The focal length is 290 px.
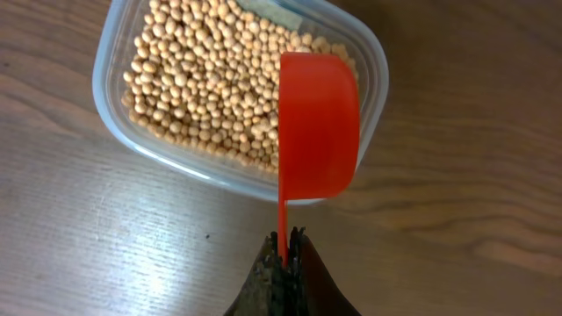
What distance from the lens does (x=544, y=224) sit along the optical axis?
0.911 feet

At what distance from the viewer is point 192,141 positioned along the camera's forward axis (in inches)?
7.15

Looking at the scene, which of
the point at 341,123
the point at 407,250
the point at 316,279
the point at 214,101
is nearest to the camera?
the point at 316,279

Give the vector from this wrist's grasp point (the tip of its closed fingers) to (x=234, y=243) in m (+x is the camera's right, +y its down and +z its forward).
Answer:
(-0.039, 0.043, 0.159)

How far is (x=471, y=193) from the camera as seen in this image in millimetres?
265

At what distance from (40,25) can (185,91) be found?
0.444ft

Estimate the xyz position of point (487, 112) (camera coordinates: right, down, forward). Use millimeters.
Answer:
(187, -39, 252)

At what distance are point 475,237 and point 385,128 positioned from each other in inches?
5.72

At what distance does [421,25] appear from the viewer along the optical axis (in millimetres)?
234

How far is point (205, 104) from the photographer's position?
0.611 ft

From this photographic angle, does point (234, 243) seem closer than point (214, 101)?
No

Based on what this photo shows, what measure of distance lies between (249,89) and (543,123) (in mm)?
270

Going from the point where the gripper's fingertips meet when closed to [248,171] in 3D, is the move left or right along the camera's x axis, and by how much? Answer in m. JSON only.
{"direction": "left", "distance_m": 0.019}

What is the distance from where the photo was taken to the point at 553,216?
277 millimetres

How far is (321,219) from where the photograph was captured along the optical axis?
0.26 meters

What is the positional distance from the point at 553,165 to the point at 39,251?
47.1cm

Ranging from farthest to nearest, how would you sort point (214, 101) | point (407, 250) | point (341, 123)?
1. point (407, 250)
2. point (214, 101)
3. point (341, 123)

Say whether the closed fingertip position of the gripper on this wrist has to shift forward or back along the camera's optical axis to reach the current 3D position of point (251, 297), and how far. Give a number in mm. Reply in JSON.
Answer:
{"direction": "back", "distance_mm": 34}

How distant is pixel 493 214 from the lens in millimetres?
271

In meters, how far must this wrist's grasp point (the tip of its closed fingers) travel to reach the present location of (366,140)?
0.10

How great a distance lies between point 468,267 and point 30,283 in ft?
1.33

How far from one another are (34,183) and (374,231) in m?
0.29

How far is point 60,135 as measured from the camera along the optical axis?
0.23 meters

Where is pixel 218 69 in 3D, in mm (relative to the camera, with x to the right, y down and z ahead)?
(-39, -56, 185)

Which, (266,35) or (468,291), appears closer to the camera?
(266,35)

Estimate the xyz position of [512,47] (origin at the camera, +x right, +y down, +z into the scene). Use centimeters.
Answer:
(20.3, -9.4, 24.4)

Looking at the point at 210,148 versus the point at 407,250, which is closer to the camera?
the point at 210,148
